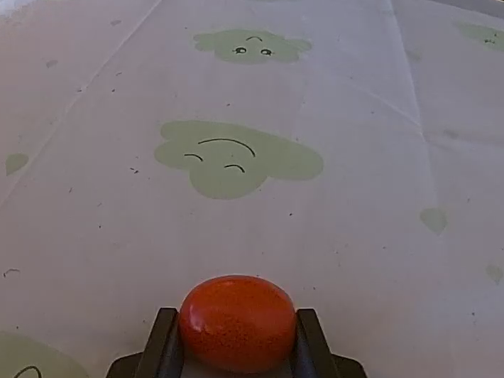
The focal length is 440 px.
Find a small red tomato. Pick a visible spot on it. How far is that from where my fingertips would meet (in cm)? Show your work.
Where the fingertips would meet: pixel (240, 326), depth ~ 12.9 cm
Small red tomato: pixel (235, 320), depth ~ 10.7 cm
Forward = object depth - fingertip depth = 10.7 - 12.9 = -2.2 cm
Right of the fingertips ~ -0.1 cm
Down from the fingertips ~ -0.8 cm
Total distance = sqrt(forward**2 + right**2 + down**2) = sqrt((-2.2)**2 + (-0.1)**2 + (-0.8)**2) = 2.3 cm
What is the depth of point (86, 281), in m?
0.136
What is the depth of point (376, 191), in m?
0.166
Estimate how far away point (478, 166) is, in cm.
17.7
